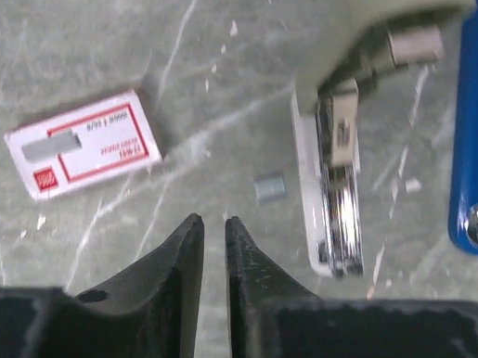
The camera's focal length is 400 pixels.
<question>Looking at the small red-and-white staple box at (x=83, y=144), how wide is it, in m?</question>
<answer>Roughly 0.036m.</answer>
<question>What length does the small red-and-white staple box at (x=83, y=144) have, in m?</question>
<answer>Roughly 0.069m.</answer>
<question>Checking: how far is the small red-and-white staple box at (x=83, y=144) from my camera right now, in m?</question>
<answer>Roughly 0.194m.</answer>
